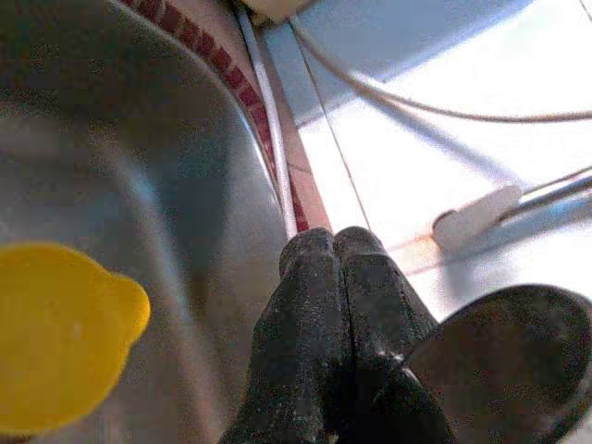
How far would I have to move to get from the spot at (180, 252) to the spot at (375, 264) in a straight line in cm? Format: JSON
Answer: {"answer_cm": 28.1}
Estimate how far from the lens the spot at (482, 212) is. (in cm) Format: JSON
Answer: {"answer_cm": 26.6}
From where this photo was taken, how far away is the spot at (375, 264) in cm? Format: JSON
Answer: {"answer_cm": 7.0}
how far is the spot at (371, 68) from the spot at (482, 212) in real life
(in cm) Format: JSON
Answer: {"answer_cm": 18.5}
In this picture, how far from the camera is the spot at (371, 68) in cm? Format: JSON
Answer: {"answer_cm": 36.7}
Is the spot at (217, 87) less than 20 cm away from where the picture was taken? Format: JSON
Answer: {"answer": false}
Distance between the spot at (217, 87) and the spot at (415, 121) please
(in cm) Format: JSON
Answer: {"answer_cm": 18.3}
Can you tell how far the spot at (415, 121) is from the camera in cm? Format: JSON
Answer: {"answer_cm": 35.0}
